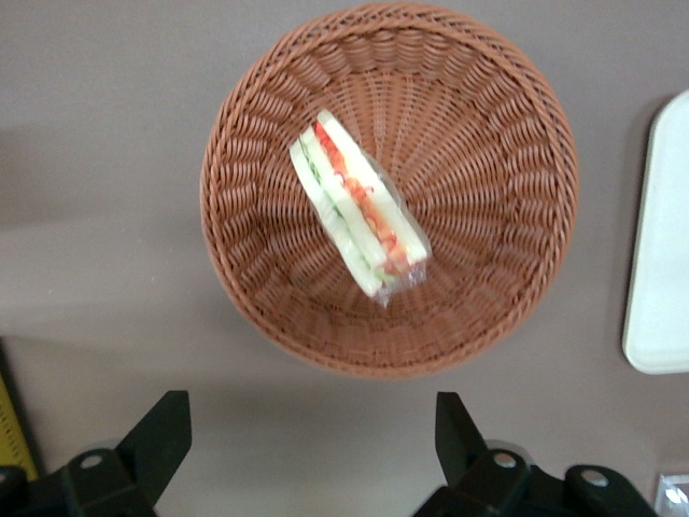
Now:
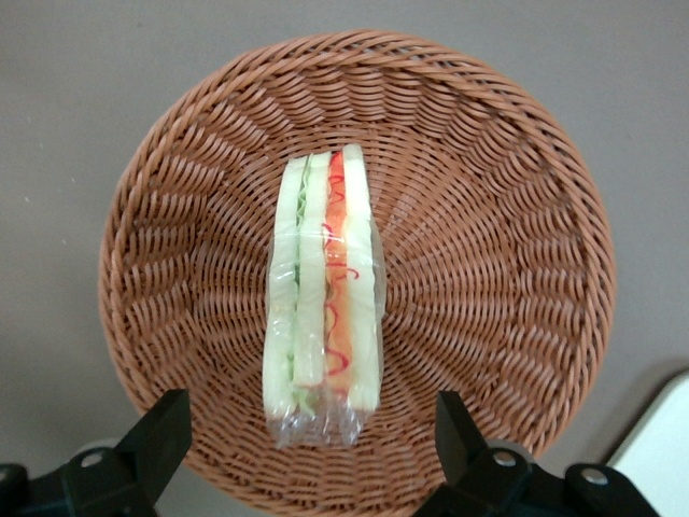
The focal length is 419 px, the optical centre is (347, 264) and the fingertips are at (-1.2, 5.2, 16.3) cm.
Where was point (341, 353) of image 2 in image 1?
[388, 236]
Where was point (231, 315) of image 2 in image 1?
[317, 270]
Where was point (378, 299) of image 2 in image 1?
[393, 195]
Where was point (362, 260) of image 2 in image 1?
[370, 178]
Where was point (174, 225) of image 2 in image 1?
[247, 236]
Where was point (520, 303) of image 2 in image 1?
[509, 183]
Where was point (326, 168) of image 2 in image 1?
[315, 137]
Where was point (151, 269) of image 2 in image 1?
[252, 270]
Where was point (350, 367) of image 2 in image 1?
[398, 240]
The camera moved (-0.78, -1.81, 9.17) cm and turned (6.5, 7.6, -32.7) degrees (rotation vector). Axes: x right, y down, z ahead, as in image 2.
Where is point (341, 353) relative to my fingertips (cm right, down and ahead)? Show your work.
Match in image 1: (388, 236)
Lens distortion: small
Without the rotation = (388, 236) rotated by (-6.5, -7.6, 32.7) degrees = (331, 292)
Parallax in y = 292 - 353 = -61 px
Pixels from centre = 292 - 264 = 28 px
Depth = (focal length · move down - pixels from centre · move ahead) / parallax = (419 · (-1.81) - 28 · 9.17) / (-61) = (-758.39 - 256.76) / (-61) = -1015.15 / (-61) = 16.6 cm
Right of the camera = (x - centre x) · depth / focal length = (341 - 347) · 16.6 / 419 = -0.2 cm
Down from the camera = (y - centre y) · depth / focal length = (353 - 264) · 16.6 / 419 = 3.5 cm
From the fingertips = (right, down, depth) - fingertips = (-0.2, 3.5, 16.6) - (-1.2, 5.2, 16.3) = (1.0, -1.7, 0.3) cm
Between the fingers? maybe
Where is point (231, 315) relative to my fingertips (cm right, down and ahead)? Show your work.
Match in image 1: (317, 270)
Lens distortion: small
Without the rotation = (317, 270) rotated by (-6.5, -7.6, 32.7) degrees = (251, 282)
Parallax in y = 282 - 315 = -33 px
Pixels from centre = 282 - 264 = 18 px
Depth = (focal length · move down - pixels from centre · move ahead) / parallax = (419 · (-1.81) - 18 · 9.17) / (-33) = (-758.39 - 165.06) / (-33) = -923.45 / (-33) = 28.0 cm
Right of the camera = (x - centre x) · depth / focal length = (231 - 347) · 28.0 / 419 = -7.8 cm
Down from the camera = (y - centre y) · depth / focal length = (315 - 264) · 28.0 / 419 = 3.4 cm
From the fingertips = (right, down, depth) - fingertips = (-7.8, 3.4, 28.0) - (-1.2, 5.2, 16.3) = (-6.6, -1.8, 11.7) cm
Between the fingers? no
